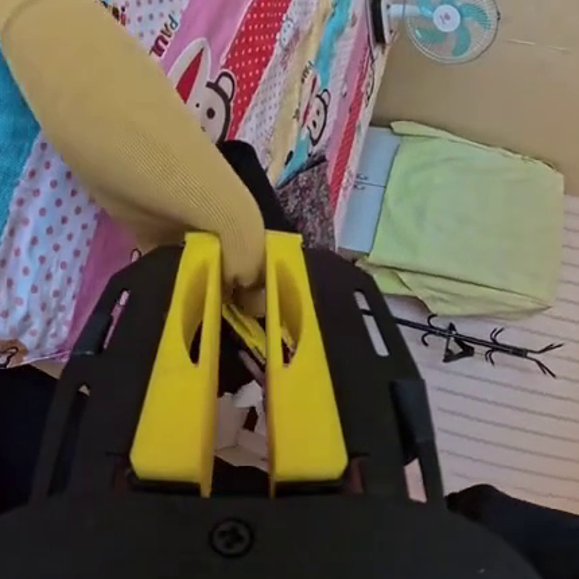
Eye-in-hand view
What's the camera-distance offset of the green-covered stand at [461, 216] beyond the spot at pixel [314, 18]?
1272 millimeters

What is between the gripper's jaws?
A tan ribbed fabric item, like a sock

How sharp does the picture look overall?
Slightly soft and grainy

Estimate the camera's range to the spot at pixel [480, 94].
1737 millimeters

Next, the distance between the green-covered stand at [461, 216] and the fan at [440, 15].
1169 millimeters

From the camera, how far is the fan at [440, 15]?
1084 millimeters

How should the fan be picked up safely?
Make sure it is switched off, then lift it by its stand or base rather than its grille.

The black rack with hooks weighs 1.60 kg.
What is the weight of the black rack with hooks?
1.60 kg

